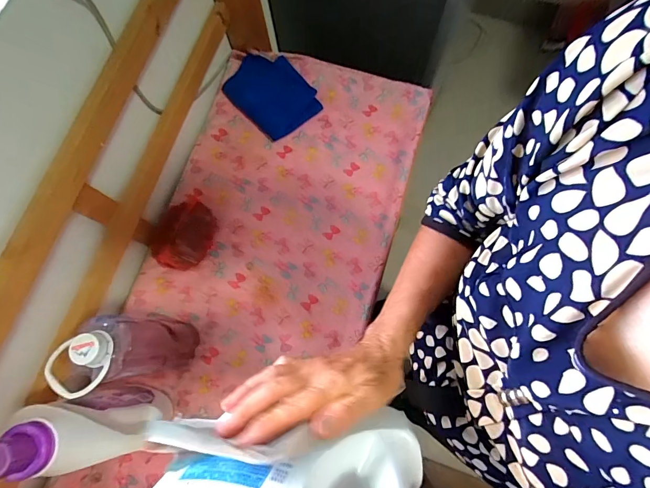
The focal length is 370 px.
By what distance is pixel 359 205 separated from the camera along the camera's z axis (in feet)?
2.591

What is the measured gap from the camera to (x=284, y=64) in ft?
2.793

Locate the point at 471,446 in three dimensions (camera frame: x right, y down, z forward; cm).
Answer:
(15.8, 21.9, 39.6)

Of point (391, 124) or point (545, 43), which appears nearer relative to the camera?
point (391, 124)

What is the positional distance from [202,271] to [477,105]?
131.9 cm

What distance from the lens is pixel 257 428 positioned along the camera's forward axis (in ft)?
0.856

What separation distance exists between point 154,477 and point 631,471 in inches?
28.95

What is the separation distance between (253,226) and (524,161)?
23.82 inches

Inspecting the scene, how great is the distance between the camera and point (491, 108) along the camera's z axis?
60.83 inches

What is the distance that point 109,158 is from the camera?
27.91 inches

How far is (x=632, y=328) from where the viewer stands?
18.9 centimetres

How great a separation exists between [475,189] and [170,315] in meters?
0.639

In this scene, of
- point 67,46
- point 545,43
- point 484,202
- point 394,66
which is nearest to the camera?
point 484,202

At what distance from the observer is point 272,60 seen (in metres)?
0.853

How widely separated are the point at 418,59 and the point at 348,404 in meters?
1.041

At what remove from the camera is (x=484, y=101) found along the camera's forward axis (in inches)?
59.47

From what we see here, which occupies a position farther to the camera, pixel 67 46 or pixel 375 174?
pixel 375 174

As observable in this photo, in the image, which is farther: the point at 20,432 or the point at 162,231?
the point at 162,231

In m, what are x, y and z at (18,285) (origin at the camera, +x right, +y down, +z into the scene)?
(-0.411, 0.055, 0.490)

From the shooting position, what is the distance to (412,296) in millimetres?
350

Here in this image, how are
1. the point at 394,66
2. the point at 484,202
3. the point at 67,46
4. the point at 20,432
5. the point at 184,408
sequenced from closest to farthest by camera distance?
the point at 484,202, the point at 20,432, the point at 67,46, the point at 184,408, the point at 394,66

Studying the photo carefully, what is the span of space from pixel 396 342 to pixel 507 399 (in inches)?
3.72

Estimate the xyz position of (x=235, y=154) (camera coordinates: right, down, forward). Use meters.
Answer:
(-0.201, -0.201, 0.823)
